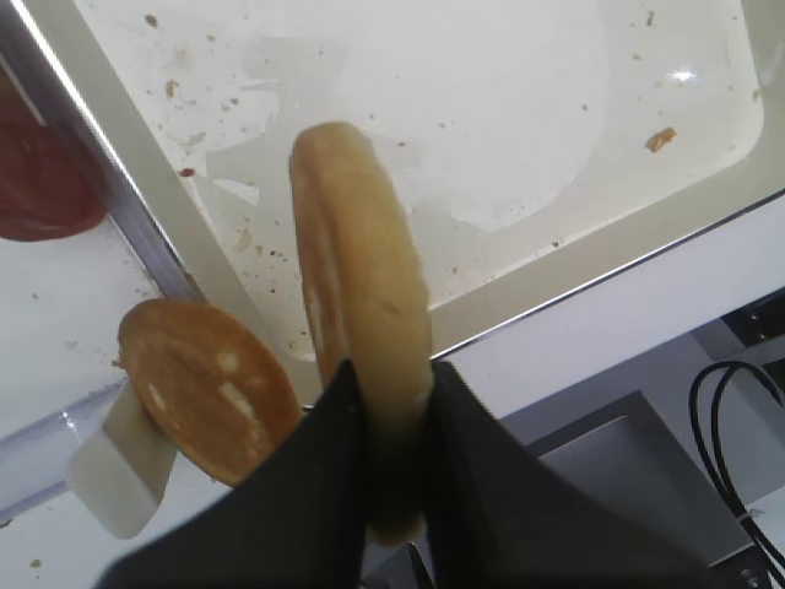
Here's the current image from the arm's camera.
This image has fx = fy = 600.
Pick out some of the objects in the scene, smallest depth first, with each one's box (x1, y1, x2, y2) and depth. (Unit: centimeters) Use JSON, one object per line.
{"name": "round brown bread", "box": [289, 123, 433, 542], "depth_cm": 9.5}
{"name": "red round object", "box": [0, 71, 107, 242], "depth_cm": 18.5}
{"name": "round brown bread", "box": [118, 299, 303, 486], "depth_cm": 20.3}
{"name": "white tray", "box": [27, 0, 785, 400], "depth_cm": 25.0}

